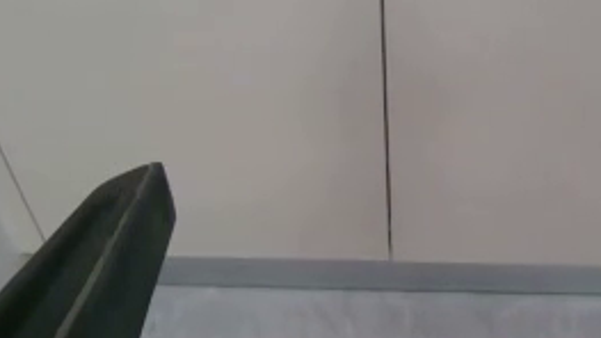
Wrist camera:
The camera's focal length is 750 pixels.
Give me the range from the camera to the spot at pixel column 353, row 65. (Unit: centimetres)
68.6 cm
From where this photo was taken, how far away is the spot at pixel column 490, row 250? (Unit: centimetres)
83.4 cm
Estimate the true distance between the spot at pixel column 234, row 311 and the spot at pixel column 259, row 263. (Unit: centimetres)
7.4 cm
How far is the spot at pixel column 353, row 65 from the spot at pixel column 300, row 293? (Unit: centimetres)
40.7 cm
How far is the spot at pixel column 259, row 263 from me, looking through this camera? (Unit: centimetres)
97.1 cm
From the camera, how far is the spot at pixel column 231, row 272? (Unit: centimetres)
99.5 cm
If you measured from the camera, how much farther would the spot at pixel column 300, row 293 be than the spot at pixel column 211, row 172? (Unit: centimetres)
18.8 cm
